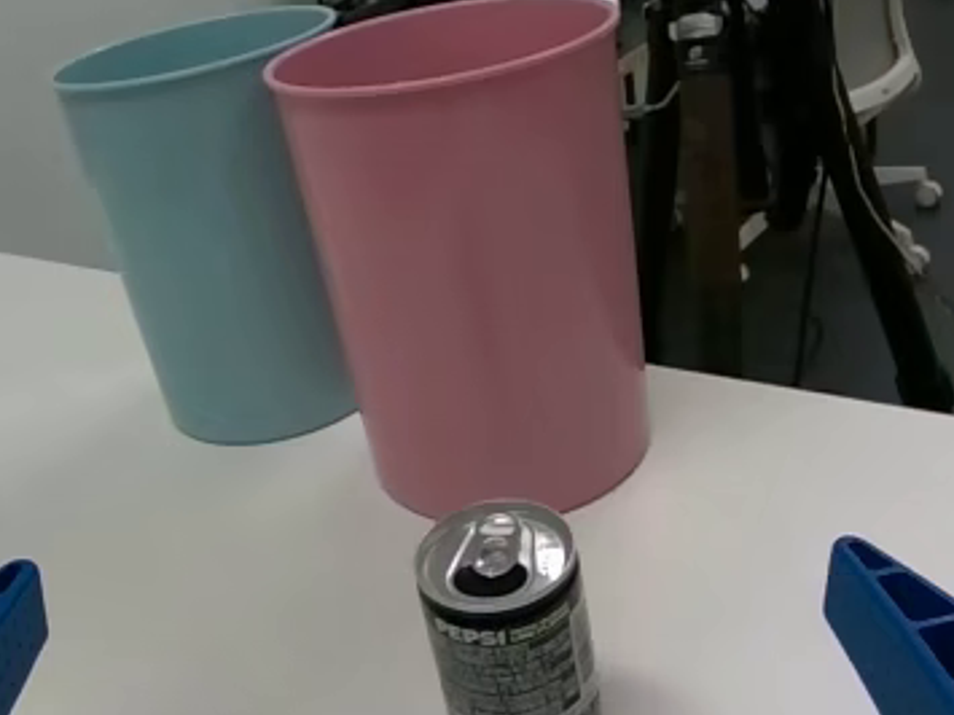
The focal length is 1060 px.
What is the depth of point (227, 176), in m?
0.546
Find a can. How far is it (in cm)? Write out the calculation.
Location: (506, 616)
Edges: (443, 683), (593, 653)
Span in the image = sqrt((593 - 443)**2 + (683 - 653)**2) = 153 px
Real span ~ 4.9 cm
Distance from the camera = focal length * real span / span in the image = 1060 * 4.9 / 153 = 33.9 cm
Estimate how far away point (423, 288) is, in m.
0.456
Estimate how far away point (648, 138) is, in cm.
105.0
